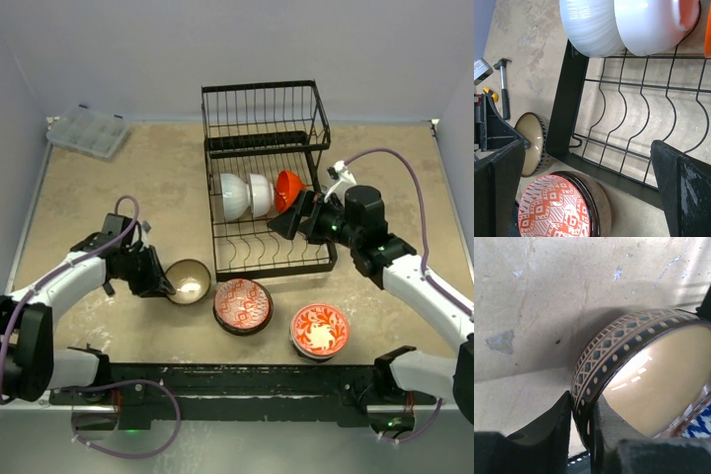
What is the Euclidean distance from the gripper fingertips to the red geometric bowl at <555, 208>?
=> 0.221 meters.
